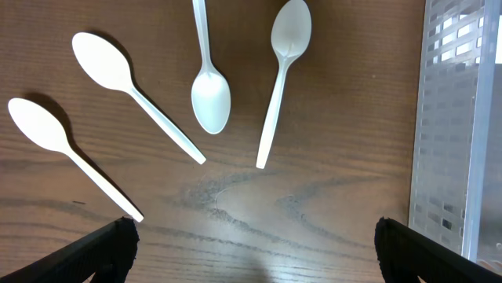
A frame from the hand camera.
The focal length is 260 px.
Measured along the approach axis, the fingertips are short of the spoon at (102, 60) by 0.183 m.
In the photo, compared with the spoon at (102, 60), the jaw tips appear lower.
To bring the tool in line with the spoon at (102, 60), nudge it left.
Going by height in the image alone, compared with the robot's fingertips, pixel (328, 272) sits lower.
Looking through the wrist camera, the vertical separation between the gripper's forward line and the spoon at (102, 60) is 0.035 m up.
